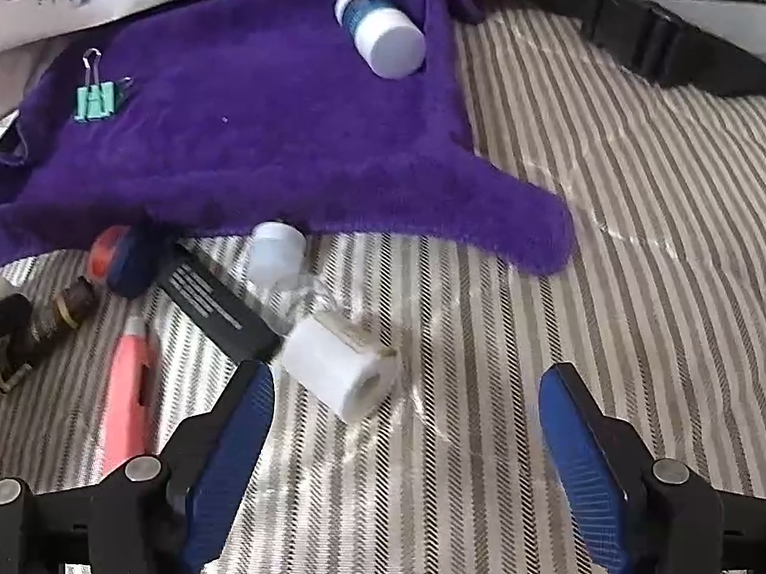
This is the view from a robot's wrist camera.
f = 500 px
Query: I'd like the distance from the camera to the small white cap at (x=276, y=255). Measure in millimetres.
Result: 196 mm
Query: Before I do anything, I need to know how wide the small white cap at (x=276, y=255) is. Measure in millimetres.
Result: 23 mm
